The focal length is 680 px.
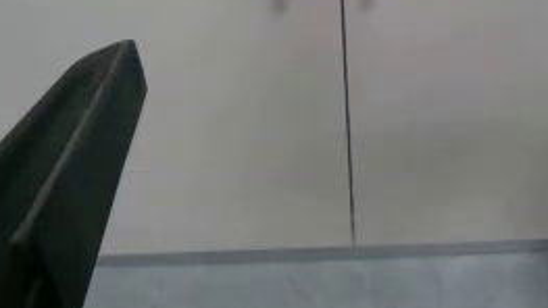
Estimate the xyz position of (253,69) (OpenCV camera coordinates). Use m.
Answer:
(-0.020, -0.090, 0.714)

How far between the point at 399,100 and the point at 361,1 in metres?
0.147

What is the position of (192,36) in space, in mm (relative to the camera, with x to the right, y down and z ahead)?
(-80, -120, 683)

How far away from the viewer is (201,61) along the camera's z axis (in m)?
0.710

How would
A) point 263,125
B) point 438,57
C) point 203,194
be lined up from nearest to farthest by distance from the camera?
point 438,57 → point 263,125 → point 203,194

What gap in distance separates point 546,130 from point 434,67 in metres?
0.177

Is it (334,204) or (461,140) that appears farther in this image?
(334,204)

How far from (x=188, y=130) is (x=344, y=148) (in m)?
0.184

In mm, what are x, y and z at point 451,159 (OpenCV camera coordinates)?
(218, 6, 817)

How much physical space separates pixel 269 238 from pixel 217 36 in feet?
1.223

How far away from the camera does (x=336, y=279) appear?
107.4 cm

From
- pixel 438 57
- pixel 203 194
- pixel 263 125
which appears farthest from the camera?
pixel 203 194

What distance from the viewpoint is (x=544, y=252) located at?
1059mm

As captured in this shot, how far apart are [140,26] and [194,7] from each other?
2.41 inches

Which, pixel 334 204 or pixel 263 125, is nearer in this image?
pixel 263 125

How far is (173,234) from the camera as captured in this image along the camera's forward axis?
0.966 meters

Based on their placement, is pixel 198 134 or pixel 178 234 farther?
pixel 178 234

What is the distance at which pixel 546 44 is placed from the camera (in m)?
0.667

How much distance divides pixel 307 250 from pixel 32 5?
594 mm

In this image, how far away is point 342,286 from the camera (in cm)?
106.5

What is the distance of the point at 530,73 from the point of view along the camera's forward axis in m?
0.699

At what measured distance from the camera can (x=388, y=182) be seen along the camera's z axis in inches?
33.67

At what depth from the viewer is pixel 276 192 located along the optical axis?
88.3 centimetres
